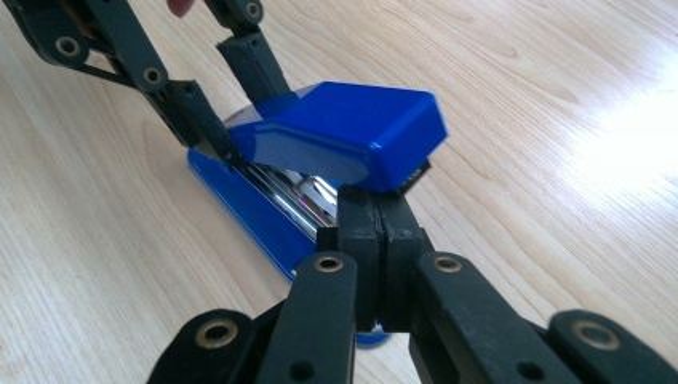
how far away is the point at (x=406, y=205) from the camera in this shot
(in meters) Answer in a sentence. The z-distance from the camera to the point at (x=406, y=205) is 0.086 m.
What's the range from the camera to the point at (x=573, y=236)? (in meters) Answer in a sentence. The camera sees the point at (x=573, y=236) at a depth of 0.184 m.
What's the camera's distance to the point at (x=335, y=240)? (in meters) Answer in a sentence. The point at (x=335, y=240) has a depth from the camera of 0.081 m.
